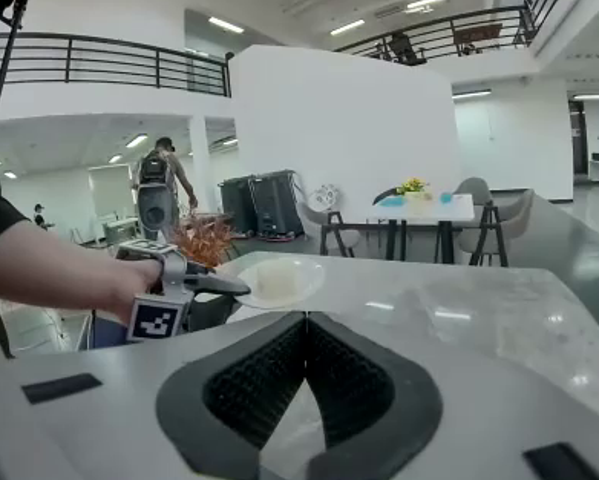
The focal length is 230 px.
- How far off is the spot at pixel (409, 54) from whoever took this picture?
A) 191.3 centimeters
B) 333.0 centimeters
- B) 333.0 centimeters
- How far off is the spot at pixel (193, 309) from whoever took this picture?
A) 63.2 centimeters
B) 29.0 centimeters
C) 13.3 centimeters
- B) 29.0 centimeters
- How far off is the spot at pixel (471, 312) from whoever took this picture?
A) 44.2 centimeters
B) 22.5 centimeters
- A) 44.2 centimeters
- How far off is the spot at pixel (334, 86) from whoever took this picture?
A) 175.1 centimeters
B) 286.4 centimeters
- B) 286.4 centimeters
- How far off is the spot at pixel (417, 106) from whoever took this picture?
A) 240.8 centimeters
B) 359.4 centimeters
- A) 240.8 centimeters
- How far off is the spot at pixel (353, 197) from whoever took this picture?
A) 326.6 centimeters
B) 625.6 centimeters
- A) 326.6 centimeters
